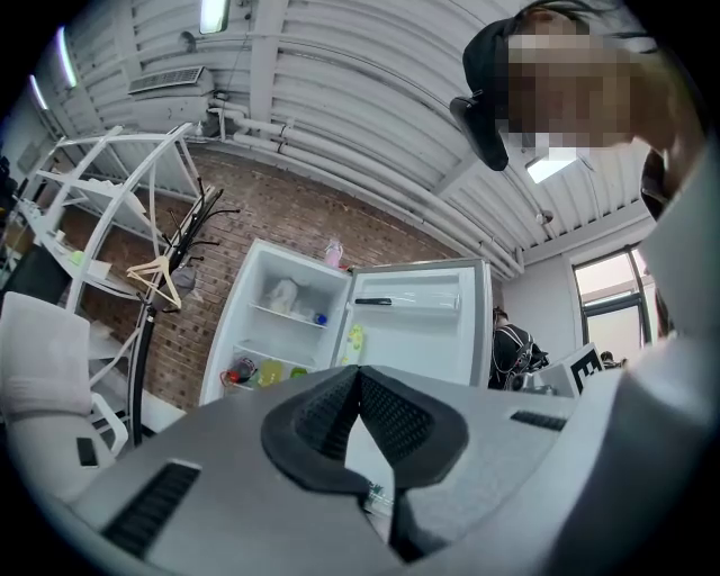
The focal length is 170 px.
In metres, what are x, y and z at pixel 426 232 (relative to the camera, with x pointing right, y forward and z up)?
(0.806, 1.896, 0.661)

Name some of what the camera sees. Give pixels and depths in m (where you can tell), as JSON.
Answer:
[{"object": "fridge", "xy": [242, 327], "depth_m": 0.721}, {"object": "coat stand", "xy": [170, 264]}, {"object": "brick wall", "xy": [215, 215]}, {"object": "shelf", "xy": [290, 317]}]

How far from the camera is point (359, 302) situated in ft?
1.83

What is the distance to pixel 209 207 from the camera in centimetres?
69.2

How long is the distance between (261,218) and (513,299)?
11.514 feet

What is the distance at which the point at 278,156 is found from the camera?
47.43 inches

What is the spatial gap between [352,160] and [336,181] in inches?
10.67

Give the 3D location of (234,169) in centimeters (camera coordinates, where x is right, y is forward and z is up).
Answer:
(-118.1, 120.0, 112.4)

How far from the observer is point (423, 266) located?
545 millimetres

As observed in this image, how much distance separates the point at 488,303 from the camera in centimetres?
39.0

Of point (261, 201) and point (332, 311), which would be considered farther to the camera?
point (261, 201)

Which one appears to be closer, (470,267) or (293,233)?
(470,267)

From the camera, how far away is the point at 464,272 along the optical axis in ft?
1.47

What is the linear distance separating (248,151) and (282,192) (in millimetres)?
652

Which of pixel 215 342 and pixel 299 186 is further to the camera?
pixel 299 186

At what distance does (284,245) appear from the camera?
1.24 m

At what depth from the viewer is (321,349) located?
2.805 feet

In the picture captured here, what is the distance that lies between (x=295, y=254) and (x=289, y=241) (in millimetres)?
667
